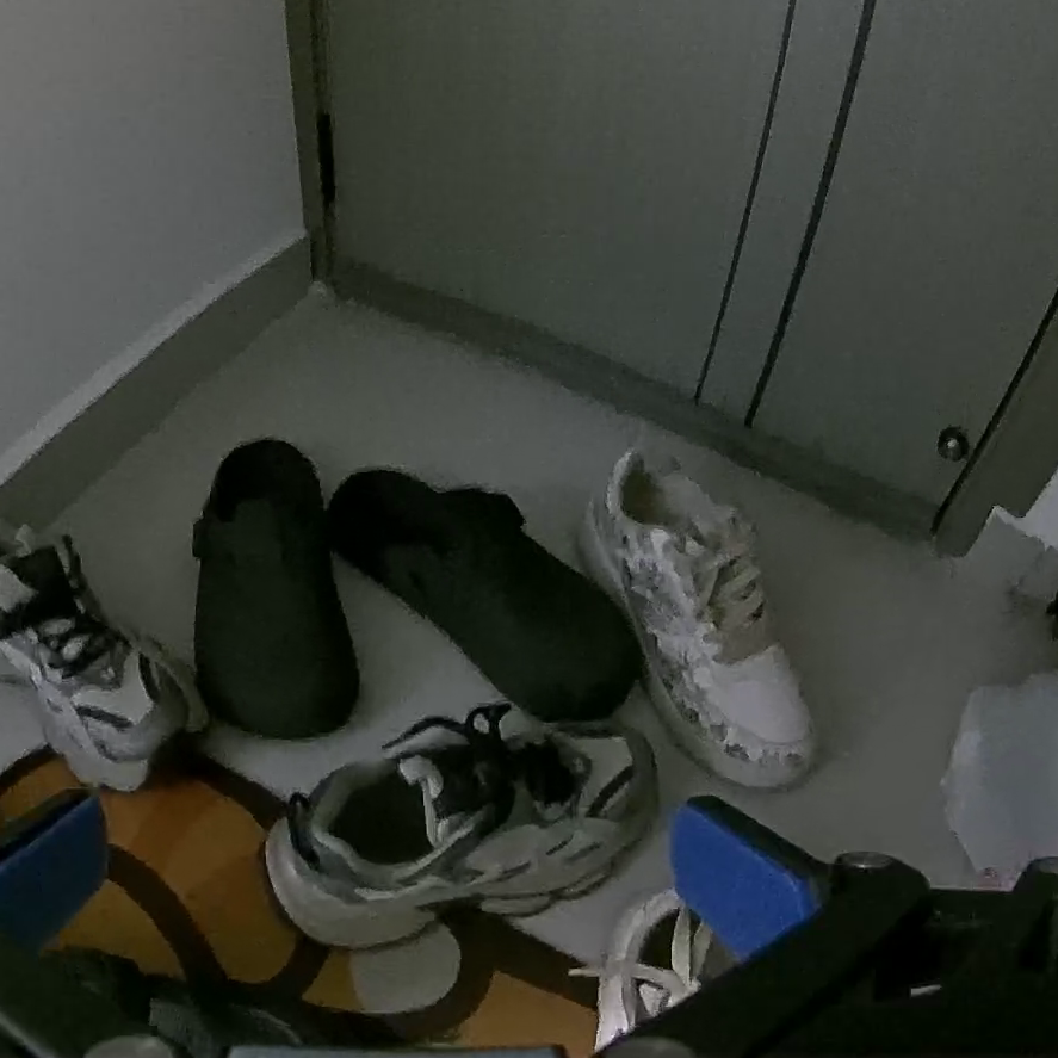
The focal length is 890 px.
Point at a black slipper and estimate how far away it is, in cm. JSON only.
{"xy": [276, 666], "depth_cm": 63.5}
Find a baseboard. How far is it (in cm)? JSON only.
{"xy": [123, 401], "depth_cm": 76.1}
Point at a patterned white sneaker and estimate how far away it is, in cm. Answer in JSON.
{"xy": [31, 622], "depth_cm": 57.8}
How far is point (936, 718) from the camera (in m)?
0.659
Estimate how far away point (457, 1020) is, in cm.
53.3
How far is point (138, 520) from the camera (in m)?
0.795
